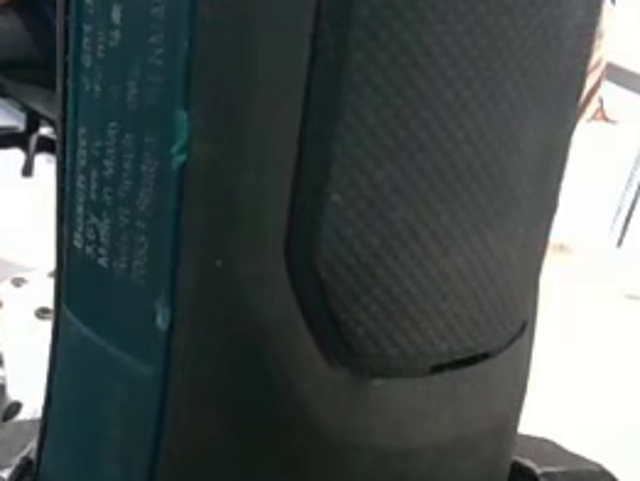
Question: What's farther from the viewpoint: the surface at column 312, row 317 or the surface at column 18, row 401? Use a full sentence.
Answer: Of the surface at column 312, row 317 and the surface at column 18, row 401, the more remote from the camera is the surface at column 18, row 401.

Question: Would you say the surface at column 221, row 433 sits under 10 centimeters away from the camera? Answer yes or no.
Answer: yes

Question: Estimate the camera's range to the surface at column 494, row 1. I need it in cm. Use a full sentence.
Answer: The depth of the surface at column 494, row 1 is 6.1 centimeters.

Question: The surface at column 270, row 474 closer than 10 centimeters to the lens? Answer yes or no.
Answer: yes

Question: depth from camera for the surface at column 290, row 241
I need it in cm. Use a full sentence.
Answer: The estimated depth of the surface at column 290, row 241 from the camera is 6.0 centimeters.

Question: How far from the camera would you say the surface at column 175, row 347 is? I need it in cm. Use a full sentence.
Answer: The scene depth at the surface at column 175, row 347 is 6.1 centimeters.

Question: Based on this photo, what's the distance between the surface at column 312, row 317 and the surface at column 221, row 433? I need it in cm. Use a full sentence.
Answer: Measured point to point, the surface at column 312, row 317 and the surface at column 221, row 433 are 1.0 centimeters apart.

